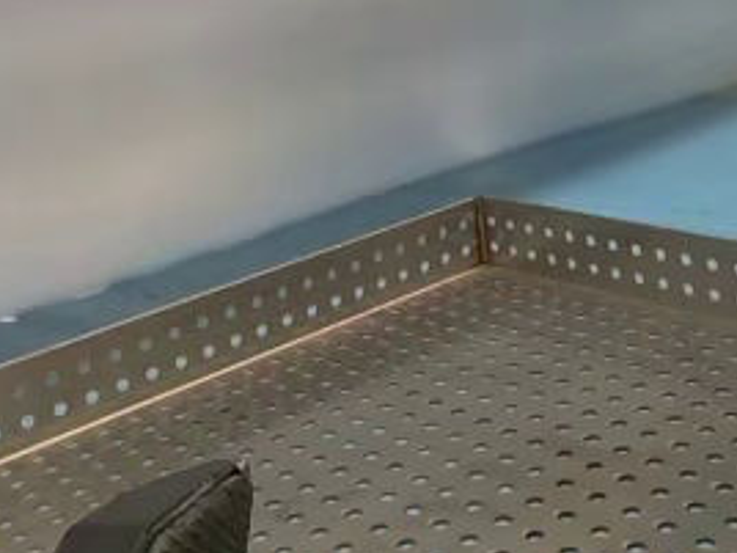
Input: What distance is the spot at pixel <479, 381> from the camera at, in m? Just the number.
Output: 0.439
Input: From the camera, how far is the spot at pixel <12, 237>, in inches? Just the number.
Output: 23.5
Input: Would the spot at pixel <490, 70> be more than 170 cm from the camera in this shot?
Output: nope
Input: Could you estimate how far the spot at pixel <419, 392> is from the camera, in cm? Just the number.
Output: 44.0
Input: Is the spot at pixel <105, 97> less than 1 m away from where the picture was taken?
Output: yep
